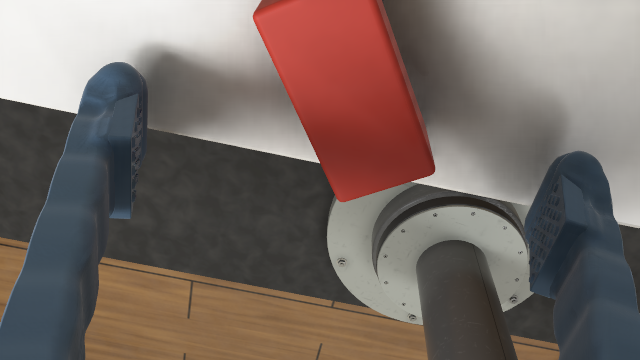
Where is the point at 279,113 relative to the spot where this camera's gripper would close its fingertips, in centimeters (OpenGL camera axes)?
(-2.2, 1.2, -0.3)

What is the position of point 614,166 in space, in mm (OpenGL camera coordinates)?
(98, 4, -182)

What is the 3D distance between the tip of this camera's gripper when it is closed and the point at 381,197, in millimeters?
1026

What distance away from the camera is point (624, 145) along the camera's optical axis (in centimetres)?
17.8

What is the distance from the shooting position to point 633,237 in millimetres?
1252

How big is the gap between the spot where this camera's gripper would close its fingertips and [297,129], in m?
0.018

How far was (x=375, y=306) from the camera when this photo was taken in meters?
1.360

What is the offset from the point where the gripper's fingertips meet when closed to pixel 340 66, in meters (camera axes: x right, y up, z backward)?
(-0.003, 0.019, 0.037)

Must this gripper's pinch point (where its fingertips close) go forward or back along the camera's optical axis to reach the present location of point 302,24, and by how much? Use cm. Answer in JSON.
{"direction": "back", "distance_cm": 4.2}

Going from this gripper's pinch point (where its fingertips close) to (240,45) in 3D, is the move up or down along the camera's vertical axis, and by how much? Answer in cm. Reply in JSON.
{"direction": "up", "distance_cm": 3.2}

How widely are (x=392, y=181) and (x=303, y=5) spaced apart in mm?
54

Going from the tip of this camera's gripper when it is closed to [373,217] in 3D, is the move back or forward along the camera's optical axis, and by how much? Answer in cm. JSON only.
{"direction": "forward", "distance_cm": 104.6}

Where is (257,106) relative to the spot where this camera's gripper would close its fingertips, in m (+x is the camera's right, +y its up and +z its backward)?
(-0.029, 0.015, -0.002)

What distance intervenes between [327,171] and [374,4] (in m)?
0.048

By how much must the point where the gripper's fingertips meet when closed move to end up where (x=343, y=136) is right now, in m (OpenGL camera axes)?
(-0.002, 0.002, 0.027)

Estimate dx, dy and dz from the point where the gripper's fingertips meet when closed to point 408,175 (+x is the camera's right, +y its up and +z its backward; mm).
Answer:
(17, -8, 22)

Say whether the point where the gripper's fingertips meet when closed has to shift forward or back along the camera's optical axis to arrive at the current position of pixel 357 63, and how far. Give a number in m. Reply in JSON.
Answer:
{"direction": "back", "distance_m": 0.038}

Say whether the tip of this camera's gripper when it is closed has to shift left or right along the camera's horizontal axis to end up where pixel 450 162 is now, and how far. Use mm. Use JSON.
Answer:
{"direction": "right", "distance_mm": 36}

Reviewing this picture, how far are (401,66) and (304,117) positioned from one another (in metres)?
0.029

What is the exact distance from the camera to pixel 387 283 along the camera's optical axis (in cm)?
119.6
